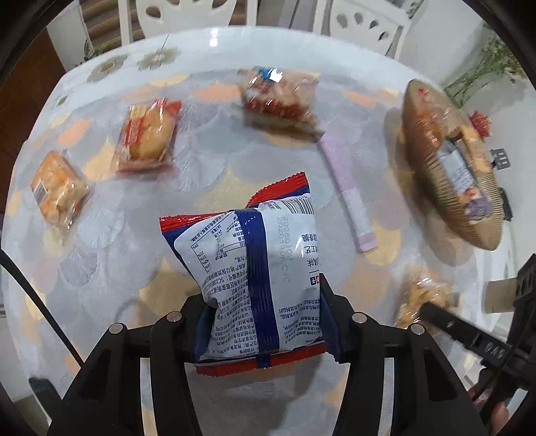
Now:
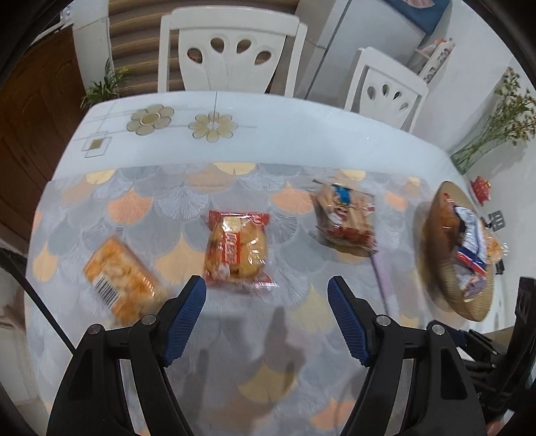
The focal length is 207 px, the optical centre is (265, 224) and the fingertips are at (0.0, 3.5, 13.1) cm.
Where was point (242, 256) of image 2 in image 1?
[143, 136]
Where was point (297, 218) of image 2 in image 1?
[220, 105]
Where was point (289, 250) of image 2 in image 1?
[206, 135]
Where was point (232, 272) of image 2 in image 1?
[133, 153]
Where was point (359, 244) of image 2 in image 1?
[291, 121]
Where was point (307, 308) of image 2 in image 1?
[221, 190]
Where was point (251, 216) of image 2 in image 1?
[157, 102]
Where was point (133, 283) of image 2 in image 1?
[56, 180]
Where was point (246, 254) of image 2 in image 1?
[146, 133]
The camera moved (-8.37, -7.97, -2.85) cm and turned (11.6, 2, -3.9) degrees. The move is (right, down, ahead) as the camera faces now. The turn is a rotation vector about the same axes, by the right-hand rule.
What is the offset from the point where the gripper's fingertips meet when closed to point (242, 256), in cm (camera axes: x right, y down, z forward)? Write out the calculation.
In image 1: (143, 136)
Lens distortion: too large to triangulate
Depth ≈ 17.8 cm
Right of the camera = (x - centre x) · depth / focal length = (242 - 265) · 17.8 / 207 = -2.0 cm
Down from the camera = (y - centre y) · depth / focal length = (256 - 224) · 17.8 / 207 = 2.8 cm
Offset = (right, down, depth) - fingertips = (-2.0, 2.8, 17.8) - (0.0, 3.5, 13.1) = (-2.0, -0.7, 4.7) cm
Between the fingers? no
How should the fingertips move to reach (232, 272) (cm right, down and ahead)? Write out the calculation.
In image 1: (133, 153)
Lens distortion: too large to triangulate
Depth ≈ 17.3 cm
Right of the camera ≈ -2.9 cm
Down from the camera ≈ 4.1 cm
Offset = (right, down, depth) - fingertips = (-2.9, 4.1, 17.3) - (0.0, 3.5, 13.1) = (-2.9, 0.6, 4.2) cm
Between the fingers? no
